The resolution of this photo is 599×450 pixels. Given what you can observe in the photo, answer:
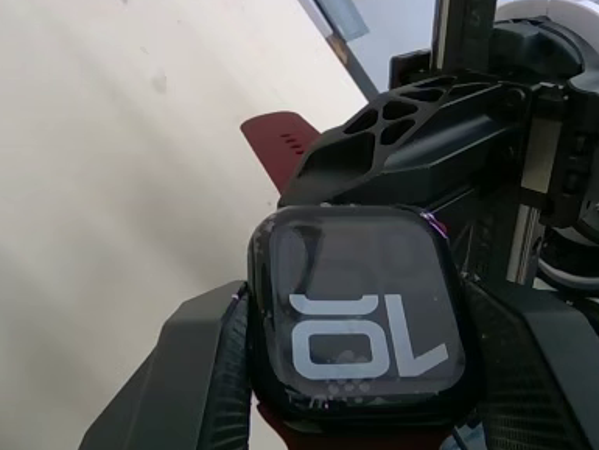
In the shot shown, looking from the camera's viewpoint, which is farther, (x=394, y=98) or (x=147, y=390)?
(x=394, y=98)

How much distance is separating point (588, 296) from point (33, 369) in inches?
10.79

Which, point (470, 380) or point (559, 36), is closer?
point (470, 380)

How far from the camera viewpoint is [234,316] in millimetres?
87

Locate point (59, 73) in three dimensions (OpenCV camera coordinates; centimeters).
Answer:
(-8.4, -5.3, 21.6)

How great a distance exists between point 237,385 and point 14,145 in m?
0.131

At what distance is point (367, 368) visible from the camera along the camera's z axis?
0.084m

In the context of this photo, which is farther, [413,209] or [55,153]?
[55,153]

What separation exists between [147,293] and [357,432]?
12.3 centimetres

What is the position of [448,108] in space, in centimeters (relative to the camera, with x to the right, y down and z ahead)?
(3.0, -2.3, 12.1)

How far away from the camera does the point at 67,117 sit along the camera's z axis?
20.7 cm

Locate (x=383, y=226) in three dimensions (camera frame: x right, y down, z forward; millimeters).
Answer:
(14, 0, 100)

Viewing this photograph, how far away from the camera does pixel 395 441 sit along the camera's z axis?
0.274 ft

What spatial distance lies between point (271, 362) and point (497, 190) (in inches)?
3.22

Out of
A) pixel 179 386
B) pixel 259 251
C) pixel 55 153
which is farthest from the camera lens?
pixel 55 153

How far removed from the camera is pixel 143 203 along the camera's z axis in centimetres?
21.6

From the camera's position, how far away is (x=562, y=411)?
61 mm

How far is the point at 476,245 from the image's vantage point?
0.500 feet

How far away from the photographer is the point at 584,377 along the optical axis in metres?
0.065

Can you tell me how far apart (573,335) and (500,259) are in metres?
0.085

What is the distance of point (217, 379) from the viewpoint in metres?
0.072

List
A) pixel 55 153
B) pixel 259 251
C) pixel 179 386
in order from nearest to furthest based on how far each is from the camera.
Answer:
pixel 179 386 → pixel 259 251 → pixel 55 153

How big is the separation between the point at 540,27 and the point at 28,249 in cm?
14.5
